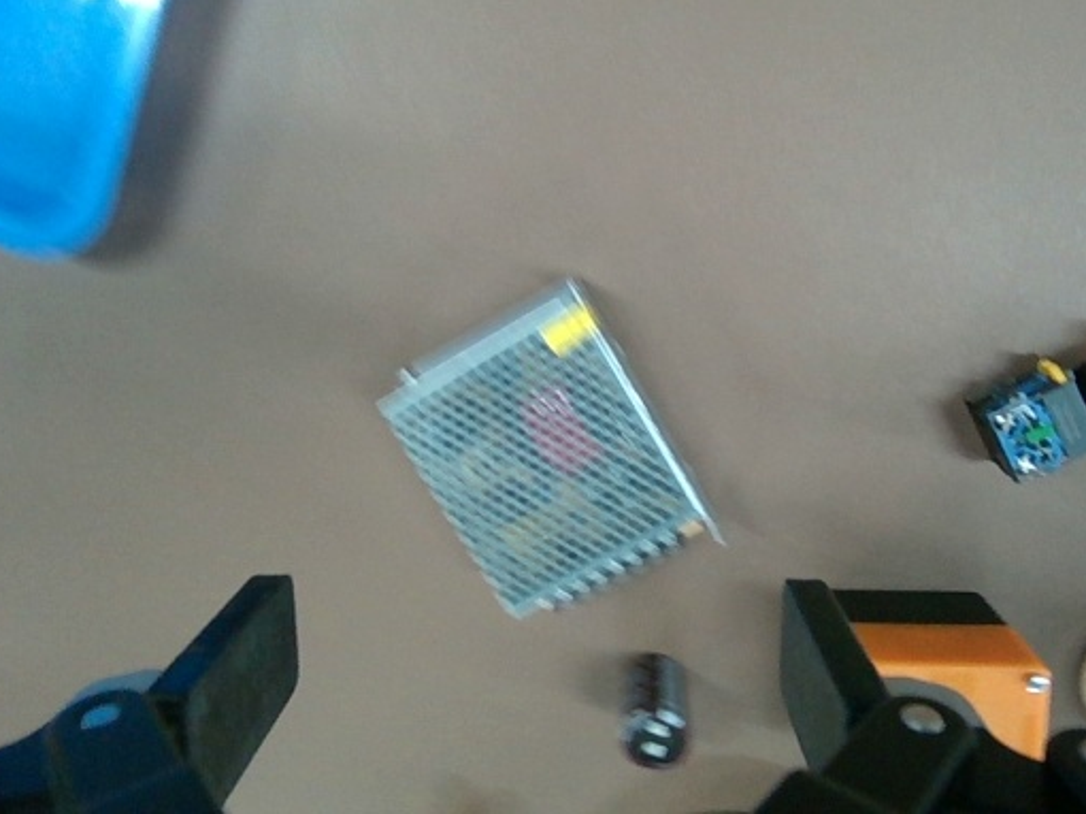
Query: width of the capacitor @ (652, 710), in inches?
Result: 1.1 in
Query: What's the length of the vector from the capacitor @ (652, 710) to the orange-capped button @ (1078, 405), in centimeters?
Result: 22.3 cm
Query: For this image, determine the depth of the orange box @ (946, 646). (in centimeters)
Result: 33.5 cm
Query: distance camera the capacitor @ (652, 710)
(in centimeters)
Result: 35.4 cm
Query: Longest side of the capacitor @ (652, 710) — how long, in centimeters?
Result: 5.1 cm
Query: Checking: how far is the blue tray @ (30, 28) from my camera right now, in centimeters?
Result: 37.2 cm
